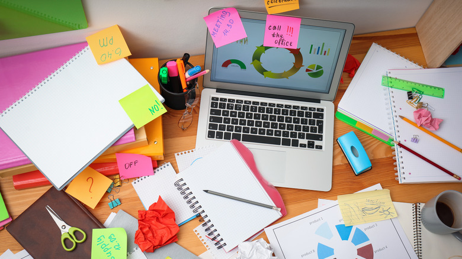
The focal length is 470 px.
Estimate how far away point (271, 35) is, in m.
1.034
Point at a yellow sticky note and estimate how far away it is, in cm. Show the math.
Position in the image: (366, 207)
Endpoints: (340, 209), (392, 204)
Apparent size = sqrt((392 - 340)**2 + (209 - 204)**2) = 52 px
Actual size ~ 12.0 cm
Distance from the camera = focal length * actual size / apparent size = 470 * 12.0 / 52 = 108.5 cm
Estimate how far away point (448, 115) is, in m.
1.127
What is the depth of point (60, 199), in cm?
102.3
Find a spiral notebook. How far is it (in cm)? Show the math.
Position in the image: (234, 183)
Endpoints: (203, 157), (255, 233)
Apparent size = sqrt((255 - 203)**2 + (233 - 157)**2) = 92 px
Actual size ~ 20.4 cm
Distance from the camera = focal length * actual size / apparent size = 470 * 20.4 / 92 = 104.2 cm
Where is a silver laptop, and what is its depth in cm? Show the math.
Position in the image: (278, 100)
Endpoints: (265, 15), (286, 187)
Apparent size = sqrt((286 - 265)**2 + (187 - 15)**2) = 173 px
Actual size ~ 40.5 cm
Distance from the camera = focal length * actual size / apparent size = 470 * 40.5 / 173 = 110.0 cm
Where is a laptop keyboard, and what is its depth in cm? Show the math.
Position in the image: (266, 122)
Endpoints: (208, 116), (323, 129)
Apparent size = sqrt((323 - 208)**2 + (129 - 116)**2) = 116 px
Actual size ~ 27.2 cm
Distance from the camera = focal length * actual size / apparent size = 470 * 27.2 / 116 = 110.2 cm
